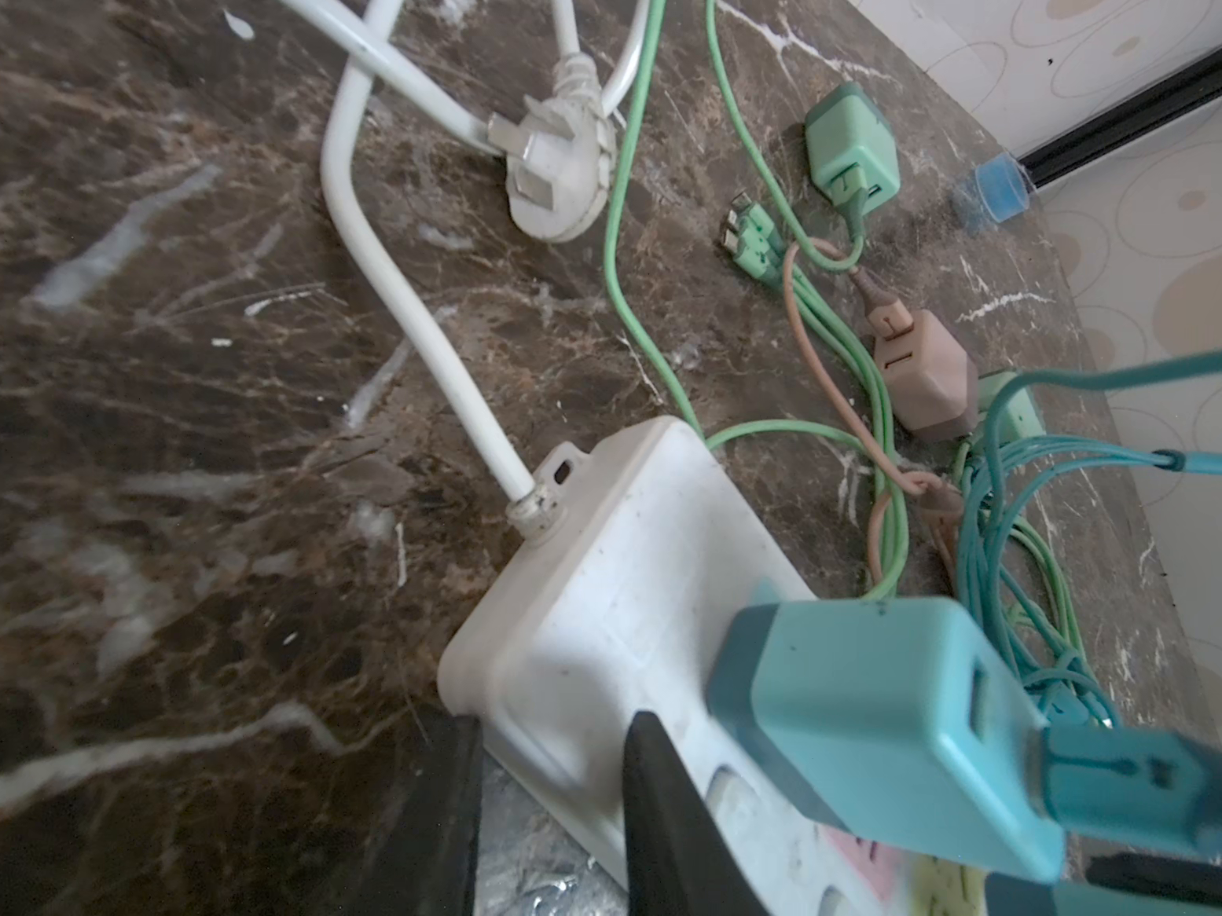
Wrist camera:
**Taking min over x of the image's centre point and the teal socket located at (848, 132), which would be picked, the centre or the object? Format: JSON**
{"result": "the centre"}

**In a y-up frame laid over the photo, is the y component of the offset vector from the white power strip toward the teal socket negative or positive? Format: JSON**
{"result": "positive"}

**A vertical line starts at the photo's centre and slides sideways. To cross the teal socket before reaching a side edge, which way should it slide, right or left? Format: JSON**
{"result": "right"}

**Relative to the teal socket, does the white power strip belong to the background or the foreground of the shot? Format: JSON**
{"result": "the foreground"}

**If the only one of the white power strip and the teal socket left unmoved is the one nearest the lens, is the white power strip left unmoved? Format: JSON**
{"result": "yes"}

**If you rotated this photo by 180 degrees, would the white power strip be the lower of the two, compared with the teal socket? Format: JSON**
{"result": "no"}

